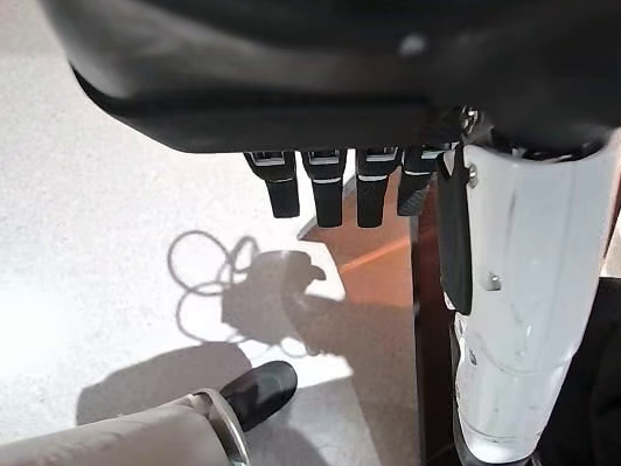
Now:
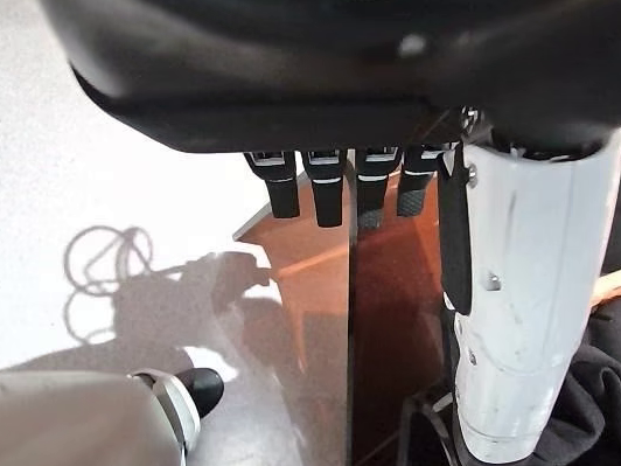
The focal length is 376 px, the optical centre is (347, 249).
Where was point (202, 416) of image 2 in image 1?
[280, 406]
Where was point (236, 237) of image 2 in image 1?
[300, 236]
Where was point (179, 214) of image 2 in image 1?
[247, 218]
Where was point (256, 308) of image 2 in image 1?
[322, 303]
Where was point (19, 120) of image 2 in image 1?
[109, 147]
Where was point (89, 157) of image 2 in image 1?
[167, 173]
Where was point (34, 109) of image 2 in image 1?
[120, 135]
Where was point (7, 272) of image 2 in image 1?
[109, 280]
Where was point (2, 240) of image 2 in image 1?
[103, 252]
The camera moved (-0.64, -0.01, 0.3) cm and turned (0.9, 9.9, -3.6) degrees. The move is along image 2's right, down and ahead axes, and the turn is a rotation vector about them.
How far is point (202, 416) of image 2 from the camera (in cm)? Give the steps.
Same point in image 1: (280, 406)
Lens distortion: small
Without the rotation = (280, 406) rotated by (-0.9, -9.9, 3.6) degrees = (199, 414)
Shift in x = 199 - 202 = -3 px, too small to triangulate
Depth ≈ 45.0 cm
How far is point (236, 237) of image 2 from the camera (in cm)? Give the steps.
Same point in image 1: (300, 236)
Lens distortion: small
Without the rotation = (300, 236) rotated by (-0.9, -9.9, 3.6) degrees = (233, 236)
Shift in x = 233 - 236 = -3 px, too small to triangulate
Depth ≈ 54.3 cm
